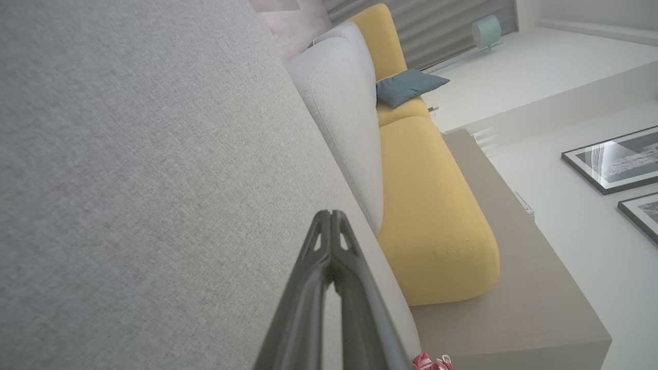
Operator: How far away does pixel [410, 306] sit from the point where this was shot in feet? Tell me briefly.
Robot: Looks like 3.2 feet.
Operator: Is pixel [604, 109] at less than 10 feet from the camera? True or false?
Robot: True.
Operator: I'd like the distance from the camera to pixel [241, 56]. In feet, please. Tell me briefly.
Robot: 0.9 feet or so.
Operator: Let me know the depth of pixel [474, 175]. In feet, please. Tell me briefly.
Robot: The camera is 4.6 feet from pixel [474, 175].
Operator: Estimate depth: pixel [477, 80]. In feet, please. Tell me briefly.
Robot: Approximately 7.7 feet.
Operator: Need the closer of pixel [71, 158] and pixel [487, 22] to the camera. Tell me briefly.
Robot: Pixel [71, 158], by the look of it.
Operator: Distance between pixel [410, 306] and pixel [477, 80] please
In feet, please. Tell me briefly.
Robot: Close to 7.7 feet.
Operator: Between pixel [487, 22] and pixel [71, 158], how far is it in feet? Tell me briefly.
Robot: Estimated: 12.6 feet.
